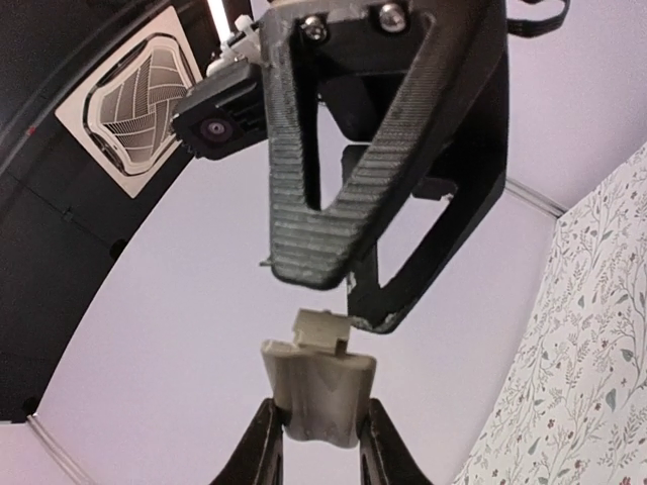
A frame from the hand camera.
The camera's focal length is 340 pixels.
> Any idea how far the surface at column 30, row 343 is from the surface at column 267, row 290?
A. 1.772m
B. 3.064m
B
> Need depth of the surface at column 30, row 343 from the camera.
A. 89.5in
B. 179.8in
A
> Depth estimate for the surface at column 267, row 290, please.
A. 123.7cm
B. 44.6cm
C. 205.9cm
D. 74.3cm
D
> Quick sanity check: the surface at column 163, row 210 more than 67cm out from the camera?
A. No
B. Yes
B
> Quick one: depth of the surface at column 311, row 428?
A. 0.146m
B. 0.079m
B
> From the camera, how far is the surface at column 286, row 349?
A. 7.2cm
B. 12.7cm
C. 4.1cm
A
